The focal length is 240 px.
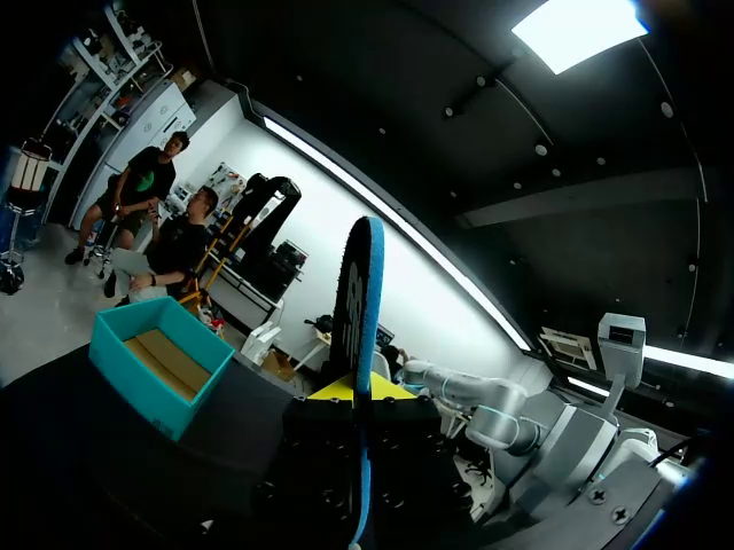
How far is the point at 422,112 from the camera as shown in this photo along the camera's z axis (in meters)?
2.140

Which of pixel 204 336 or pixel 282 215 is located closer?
pixel 204 336

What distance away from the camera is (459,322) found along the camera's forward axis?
373.4 cm

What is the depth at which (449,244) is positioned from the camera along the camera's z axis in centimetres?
322.6

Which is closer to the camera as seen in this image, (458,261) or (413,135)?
(413,135)

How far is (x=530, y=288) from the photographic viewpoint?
11.783ft

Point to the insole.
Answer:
(361, 311)

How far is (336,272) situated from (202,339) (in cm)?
258.6

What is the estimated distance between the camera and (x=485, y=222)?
2633 mm

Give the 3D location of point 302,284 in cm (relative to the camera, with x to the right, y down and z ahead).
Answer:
(-81.9, 4.9, 309.6)

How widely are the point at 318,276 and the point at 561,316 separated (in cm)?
427.9

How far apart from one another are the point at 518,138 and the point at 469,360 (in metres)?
3.523

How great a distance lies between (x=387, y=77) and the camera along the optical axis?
1.909m

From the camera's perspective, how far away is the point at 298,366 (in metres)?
2.785

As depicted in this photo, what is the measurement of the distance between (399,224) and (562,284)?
2.740 meters

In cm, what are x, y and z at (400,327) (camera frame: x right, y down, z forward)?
(52.2, 67.2, 345.9)

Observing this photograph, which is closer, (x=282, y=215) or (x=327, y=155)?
(x=282, y=215)

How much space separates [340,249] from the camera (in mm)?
3216
